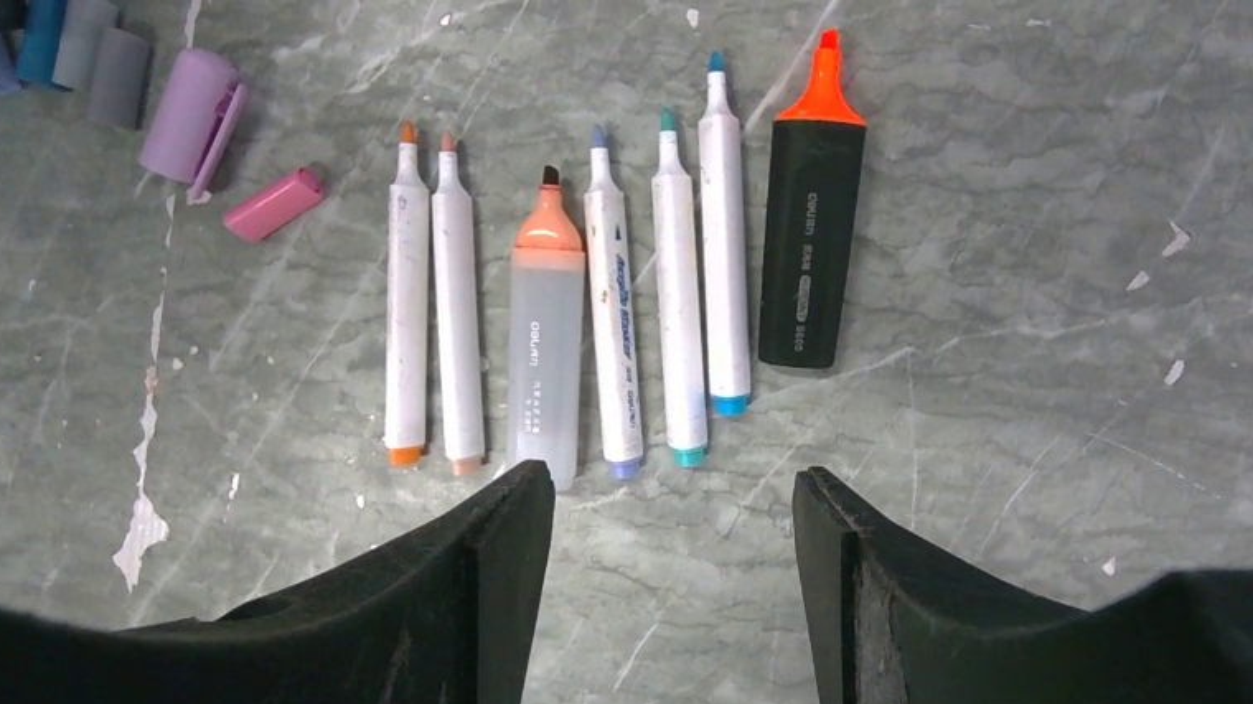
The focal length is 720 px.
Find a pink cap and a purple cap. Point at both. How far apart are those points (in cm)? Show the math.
Pink cap: pixel (292, 197), depth ≈ 23.1 cm
Purple cap: pixel (205, 94), depth ≈ 21.8 cm
Gap across the image ≈ 3.4 cm
Depth gap = 23.1 − 21.8 = 1.3 cm
Distance = √(gap across the image² + depth gap²) = √(3.4² + 1.3²) = 3.6 cm
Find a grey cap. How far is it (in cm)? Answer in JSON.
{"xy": [121, 53], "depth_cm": 23.0}
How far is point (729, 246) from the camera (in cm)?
22.1
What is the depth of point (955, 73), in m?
0.216
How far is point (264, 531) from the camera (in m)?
0.261
